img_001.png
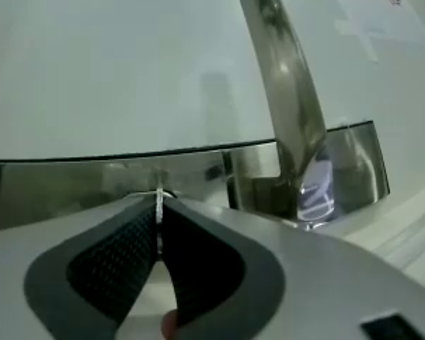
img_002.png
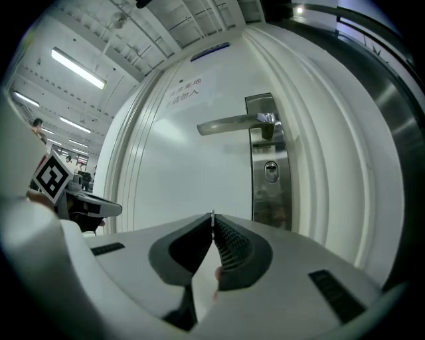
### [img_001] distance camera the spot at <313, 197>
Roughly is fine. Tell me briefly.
Roughly 4 in from the viewpoint.

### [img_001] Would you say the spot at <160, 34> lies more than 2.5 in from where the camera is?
Yes

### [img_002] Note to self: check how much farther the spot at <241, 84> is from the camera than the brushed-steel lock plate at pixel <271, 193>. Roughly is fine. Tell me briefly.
About 4 in further away.

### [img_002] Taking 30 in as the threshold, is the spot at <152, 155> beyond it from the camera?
No

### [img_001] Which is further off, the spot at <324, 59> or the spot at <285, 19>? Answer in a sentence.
The spot at <324, 59> is further away.

